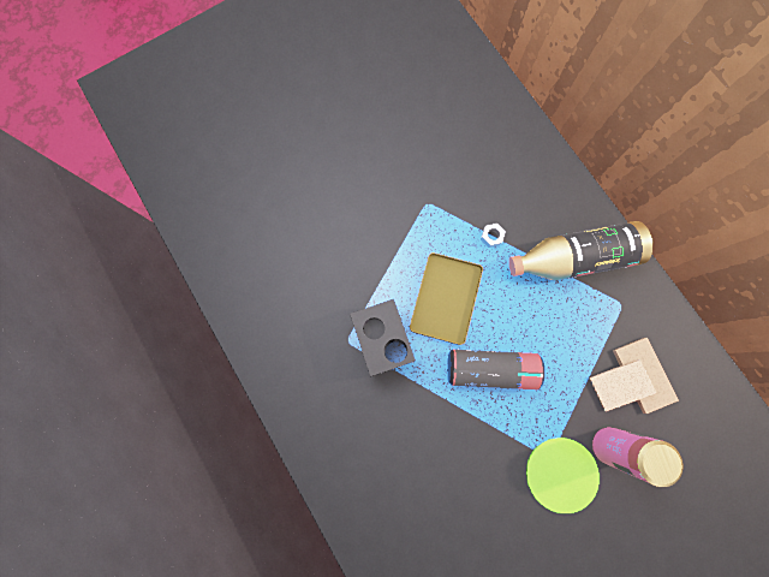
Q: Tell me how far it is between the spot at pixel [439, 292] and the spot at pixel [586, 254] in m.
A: 0.22 m.
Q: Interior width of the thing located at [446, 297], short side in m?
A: 0.09 m.
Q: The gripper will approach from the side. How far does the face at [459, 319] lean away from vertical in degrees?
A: 90 degrees.
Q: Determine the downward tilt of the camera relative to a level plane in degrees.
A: 79 degrees.
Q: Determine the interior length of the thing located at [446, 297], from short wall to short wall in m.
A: 0.13 m.
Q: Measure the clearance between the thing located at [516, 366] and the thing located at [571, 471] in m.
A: 0.08 m.
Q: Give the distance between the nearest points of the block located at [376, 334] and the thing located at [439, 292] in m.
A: 0.01 m.
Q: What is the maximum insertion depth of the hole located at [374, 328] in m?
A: 0.02 m.
